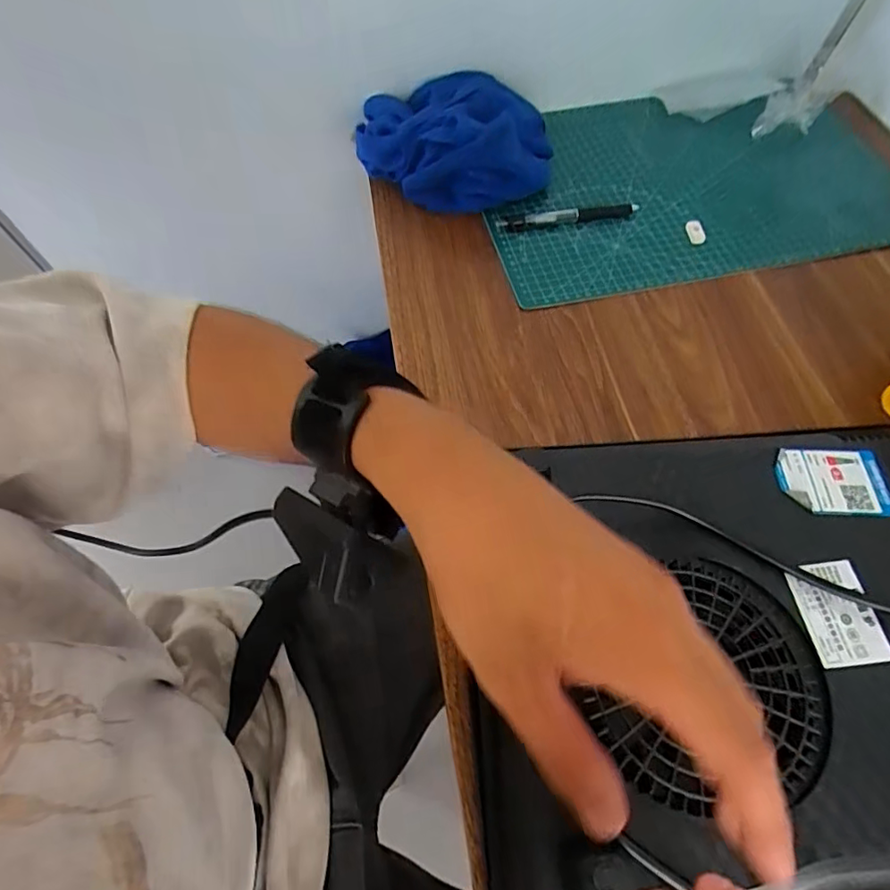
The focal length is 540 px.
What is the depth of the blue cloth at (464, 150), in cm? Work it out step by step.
Endpoints: (354, 144), (550, 145)
Physical size: about 20.1 cm
Apparent size = sqrt((550 - 354)^2 + (145 - 144)^2) = 196 px
Distance from the camera = focal length * physical size / apparent size = 540 * 20.1 / 196 = 55.4 cm
